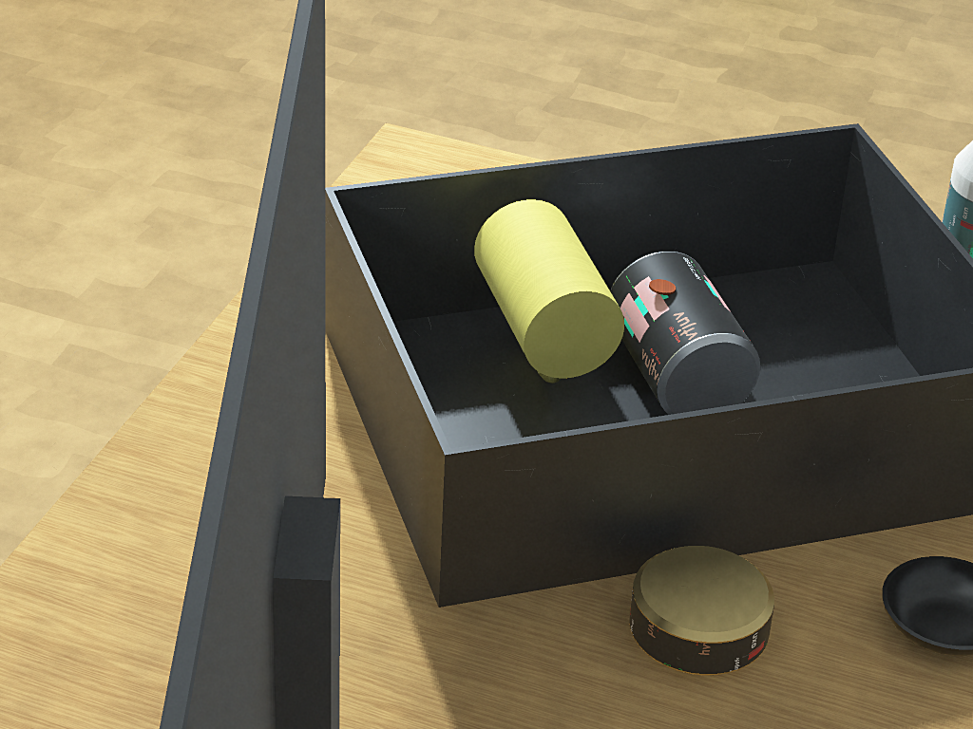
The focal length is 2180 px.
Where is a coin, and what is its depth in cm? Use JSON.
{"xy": [662, 287], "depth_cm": 148.5}
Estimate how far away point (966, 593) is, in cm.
135.6
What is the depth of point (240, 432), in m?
0.785
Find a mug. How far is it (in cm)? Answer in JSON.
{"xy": [548, 289], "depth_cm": 143.0}
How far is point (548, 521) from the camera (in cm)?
132.0
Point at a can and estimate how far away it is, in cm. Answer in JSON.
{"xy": [701, 610], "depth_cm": 129.1}
